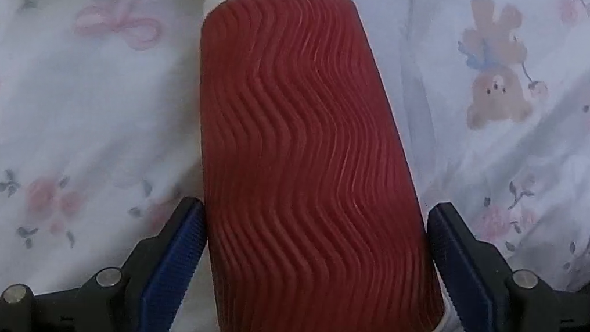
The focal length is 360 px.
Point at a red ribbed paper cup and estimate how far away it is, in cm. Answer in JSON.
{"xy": [325, 277], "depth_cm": 8.2}
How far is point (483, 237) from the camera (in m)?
0.166
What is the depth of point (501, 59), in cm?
18.4
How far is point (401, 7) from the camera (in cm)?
17.9
